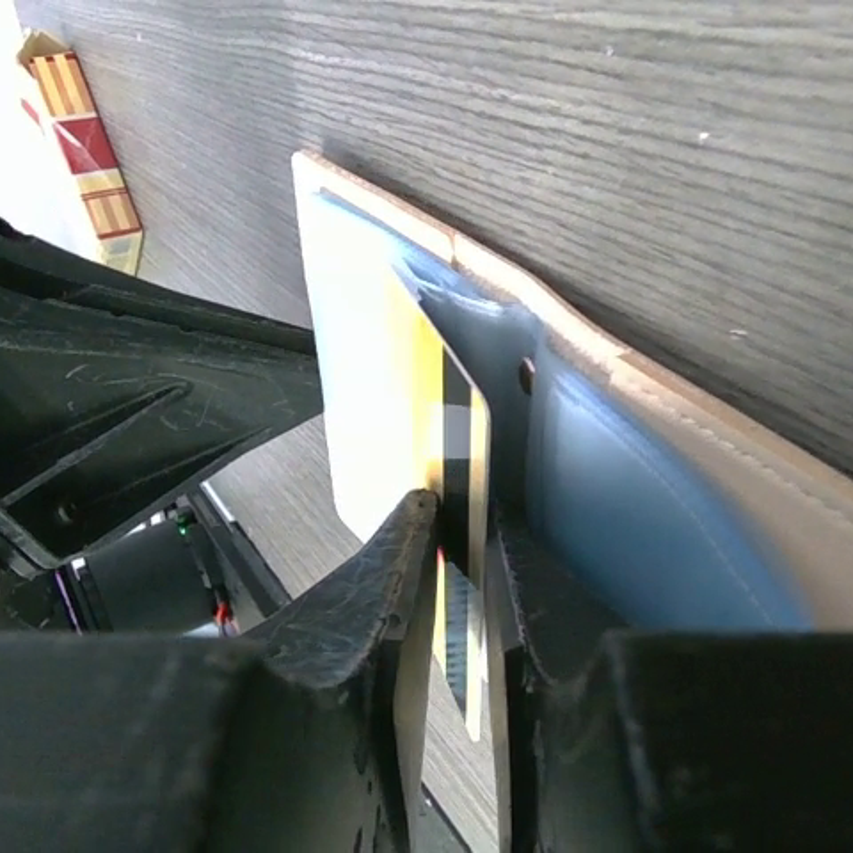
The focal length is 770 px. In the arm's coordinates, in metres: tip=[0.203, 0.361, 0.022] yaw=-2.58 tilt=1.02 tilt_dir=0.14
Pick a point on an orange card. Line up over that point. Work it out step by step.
Orange card: pixel (418, 409)
Where the gripper would land: (504, 498)
Offset right in the image ≈ -0.014 m
Offset up in the image ≈ 0.017 m
Image right, in the arm's axes = (cos(yaw), sin(yaw)) = (cos(-2.58), sin(-2.58)) = (-0.846, -0.533)
Image up, in the arm's axes = (-sin(yaw), cos(yaw)) = (0.533, -0.846)
Move = offset right × image right + offset up × image up = -0.014 × (-0.846, -0.533) + 0.017 × (0.533, -0.846) = (0.021, -0.007) m
Target = tip + move = (0.203, 0.361) + (0.021, -0.007) = (0.224, 0.354) m
Length of the move = √(0.021² + (-0.007)²) = 0.022 m
Lined up before moving (within 0.02 m)? 0.022 ≥ 0.02, so no
